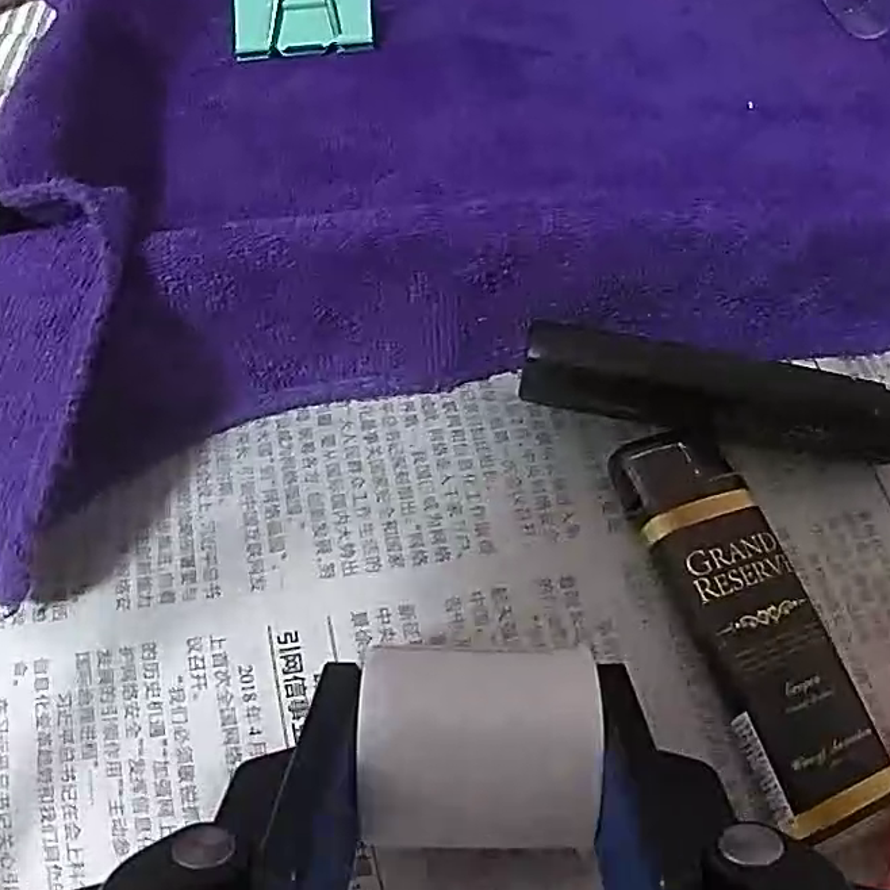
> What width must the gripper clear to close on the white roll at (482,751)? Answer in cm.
3.0cm.
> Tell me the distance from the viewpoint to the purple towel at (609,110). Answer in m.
0.213m.
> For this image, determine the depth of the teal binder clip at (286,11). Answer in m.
0.214m.
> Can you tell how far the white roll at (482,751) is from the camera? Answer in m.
0.097m.
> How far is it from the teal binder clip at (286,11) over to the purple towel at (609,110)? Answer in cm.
10.0cm.
